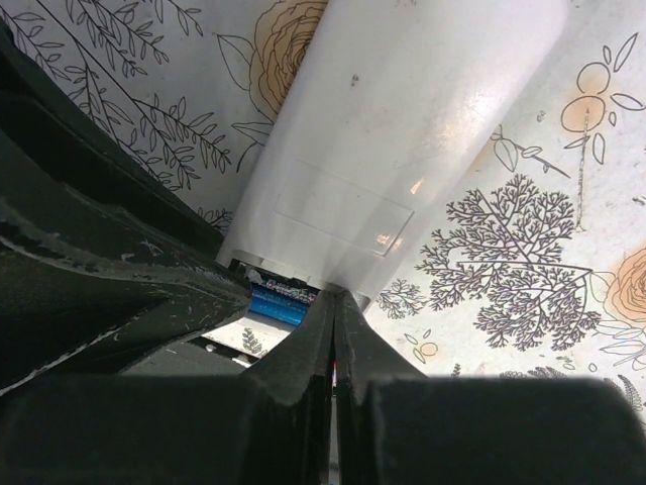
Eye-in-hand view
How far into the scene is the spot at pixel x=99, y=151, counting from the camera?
About 10.2 cm.
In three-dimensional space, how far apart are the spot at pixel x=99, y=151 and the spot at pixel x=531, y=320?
Roughly 15.8 cm in a straight line.
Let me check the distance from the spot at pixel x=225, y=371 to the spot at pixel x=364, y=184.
Around 11.0 cm.
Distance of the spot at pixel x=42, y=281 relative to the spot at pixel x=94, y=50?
That's roughly 7.4 cm.
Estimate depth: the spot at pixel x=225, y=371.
It's about 18.8 cm away.
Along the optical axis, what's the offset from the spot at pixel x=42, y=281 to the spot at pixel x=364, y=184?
3.8 cm farther.
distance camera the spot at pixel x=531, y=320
The camera is 16.9 cm from the spot at pixel x=531, y=320.
